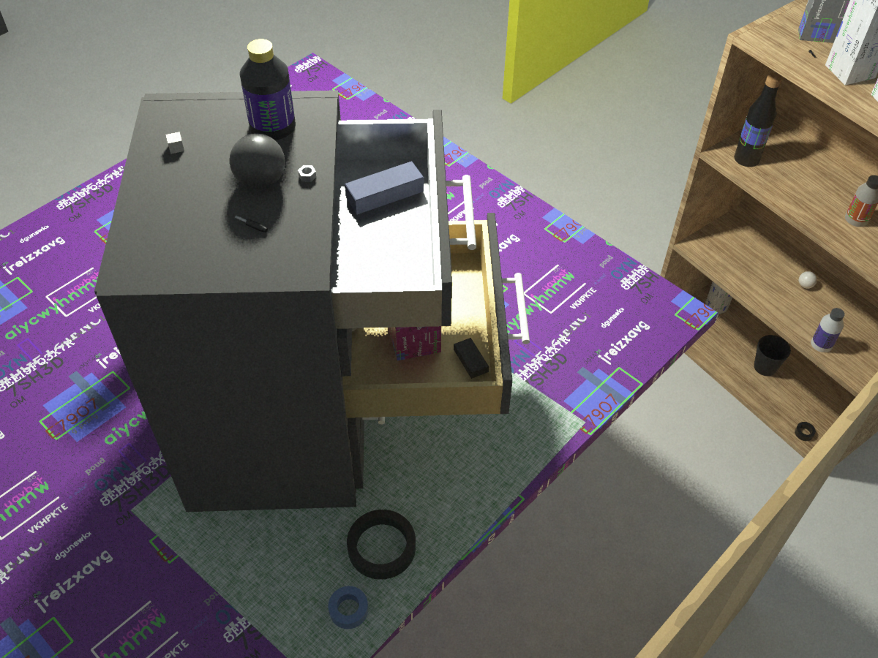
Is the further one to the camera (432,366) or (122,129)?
(122,129)

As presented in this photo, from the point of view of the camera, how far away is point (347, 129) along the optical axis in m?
1.327

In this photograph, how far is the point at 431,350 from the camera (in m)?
1.399

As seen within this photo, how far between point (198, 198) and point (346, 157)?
261 mm

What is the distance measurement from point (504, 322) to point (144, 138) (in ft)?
1.767

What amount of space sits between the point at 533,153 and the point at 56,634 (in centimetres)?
230.1

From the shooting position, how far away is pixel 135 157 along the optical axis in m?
1.228

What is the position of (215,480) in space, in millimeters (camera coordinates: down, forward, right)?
(223, 1413, -328)

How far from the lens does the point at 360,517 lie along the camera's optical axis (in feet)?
4.774

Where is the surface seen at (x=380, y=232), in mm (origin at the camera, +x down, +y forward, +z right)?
(-129, 1283, -79)

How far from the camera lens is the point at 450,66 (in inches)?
138.87

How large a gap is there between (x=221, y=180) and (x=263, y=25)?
105.89 inches

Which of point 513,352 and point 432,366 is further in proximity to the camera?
point 513,352

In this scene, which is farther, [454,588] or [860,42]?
[454,588]

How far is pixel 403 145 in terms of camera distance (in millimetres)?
1355

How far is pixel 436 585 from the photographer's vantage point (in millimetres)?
1414

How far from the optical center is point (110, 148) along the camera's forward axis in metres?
3.234
